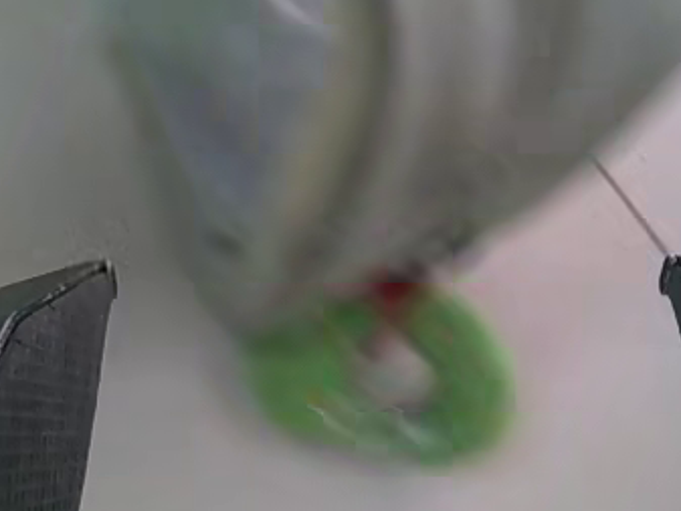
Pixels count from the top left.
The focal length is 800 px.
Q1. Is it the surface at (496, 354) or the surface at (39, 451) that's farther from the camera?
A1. The surface at (496, 354) is further.

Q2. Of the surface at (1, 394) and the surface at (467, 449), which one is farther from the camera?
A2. The surface at (467, 449).

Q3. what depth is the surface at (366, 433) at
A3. About 230 millimeters.

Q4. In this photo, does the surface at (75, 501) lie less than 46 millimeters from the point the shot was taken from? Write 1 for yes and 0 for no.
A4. 0

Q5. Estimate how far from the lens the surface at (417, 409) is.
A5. Roughly 238 millimeters.

